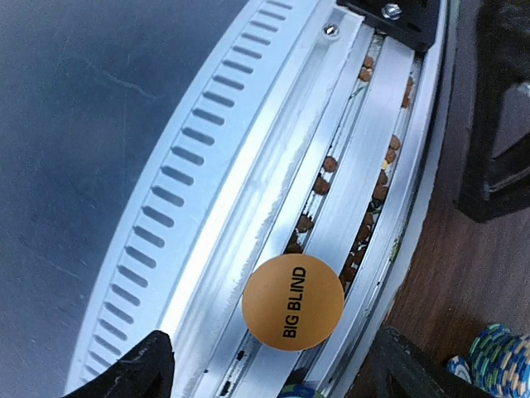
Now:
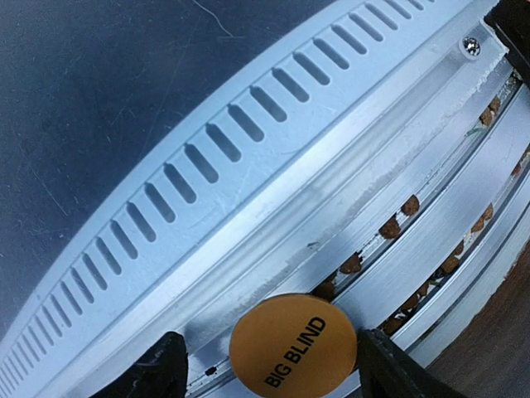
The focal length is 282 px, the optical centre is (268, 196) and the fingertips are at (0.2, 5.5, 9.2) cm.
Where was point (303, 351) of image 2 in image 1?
[299, 298]
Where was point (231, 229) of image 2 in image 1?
[207, 232]
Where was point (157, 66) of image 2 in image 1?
[109, 139]
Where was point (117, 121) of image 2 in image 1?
[94, 190]
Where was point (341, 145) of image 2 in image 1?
[260, 142]
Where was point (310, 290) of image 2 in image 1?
[282, 252]
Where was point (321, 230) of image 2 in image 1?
[270, 206]
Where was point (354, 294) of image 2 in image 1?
[316, 242]
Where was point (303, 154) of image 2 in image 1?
[236, 159]
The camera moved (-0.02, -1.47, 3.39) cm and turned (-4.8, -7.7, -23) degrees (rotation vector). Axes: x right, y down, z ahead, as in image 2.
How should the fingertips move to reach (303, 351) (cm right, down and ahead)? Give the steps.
Same point in image 1: (299, 298)
Lens distortion: too large to triangulate
Depth by eye ≈ 9.2 cm
Right of the camera ≈ 1.2 cm
Down from the camera ≈ 5.6 cm
Offset = (right, down, depth) − fingertips = (1.2, 5.6, 9.2) − (0.2, 5.5, 9.2) = (1.0, 0.1, 0.0) cm
Would the fingertips close on that exact spot? yes
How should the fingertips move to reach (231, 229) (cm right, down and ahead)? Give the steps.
Same point in image 1: (207, 232)
Lens distortion: small
Without the rotation = (207, 232) rotated by (4.8, 7.7, 23) degrees = (241, 190)
Shift in y = 190 − 229 = -39 px
Pixels from centre = 190 − 196 = -6 px
Depth = (focal length × move down − pixels from centre × move ahead) / shift = (282 × (-1.47) − (-6) × 3.39) / (-39) = (-414.54 − (-20.34)) / (-39) = -394.2 / (-39) = 10.1 cm
Right of the camera = (x − centre x) × depth / focal length = (231 − 268) × 10.1 / 282 = -1.3 cm
Down from the camera = (y − centre y) × depth / focal length = (229 − 196) × 10.1 / 282 = 1.2 cm
Offset = (right, down, depth) − fingertips = (-1.3, 1.2, 10.1) − (0.2, 5.5, 9.2) = (-1.5, -4.3, 0.9) cm
Would the fingertips close on that exact spot? no
